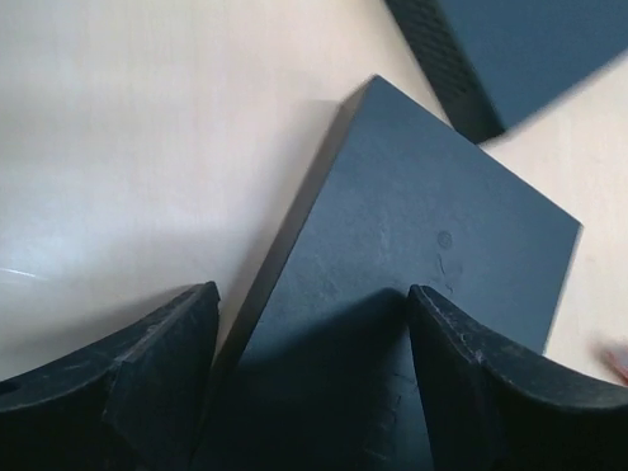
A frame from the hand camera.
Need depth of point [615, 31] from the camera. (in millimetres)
Approximately 206 millimetres
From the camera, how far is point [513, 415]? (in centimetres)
Approximately 6.7 centimetres
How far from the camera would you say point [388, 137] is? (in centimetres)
Approximately 15.3 centimetres
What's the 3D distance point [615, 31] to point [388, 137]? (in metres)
Approximately 0.131 metres
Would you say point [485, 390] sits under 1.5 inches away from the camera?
No
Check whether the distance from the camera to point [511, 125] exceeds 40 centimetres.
No
